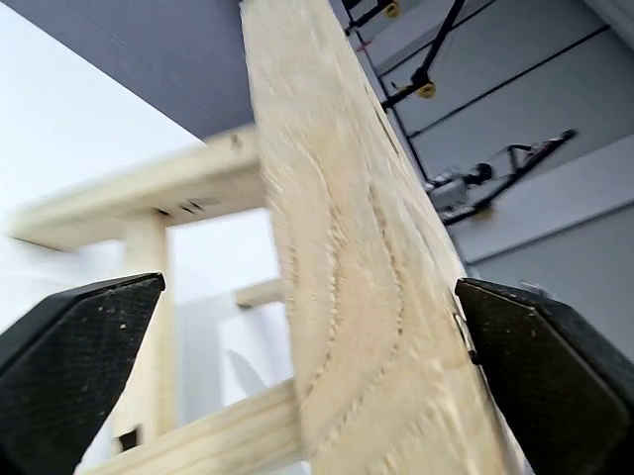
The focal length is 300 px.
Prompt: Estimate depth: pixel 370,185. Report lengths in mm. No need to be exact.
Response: approximately 89mm

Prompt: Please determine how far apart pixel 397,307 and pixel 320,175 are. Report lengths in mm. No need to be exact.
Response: approximately 47mm

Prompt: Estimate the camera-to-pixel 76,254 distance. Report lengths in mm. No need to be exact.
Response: approximately 230mm

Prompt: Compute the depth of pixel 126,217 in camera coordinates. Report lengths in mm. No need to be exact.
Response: approximately 185mm

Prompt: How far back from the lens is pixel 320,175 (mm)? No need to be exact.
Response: approximately 94mm

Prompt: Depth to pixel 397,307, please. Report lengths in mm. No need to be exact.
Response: approximately 76mm

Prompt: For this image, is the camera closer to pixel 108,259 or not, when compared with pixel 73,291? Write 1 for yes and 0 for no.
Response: 0

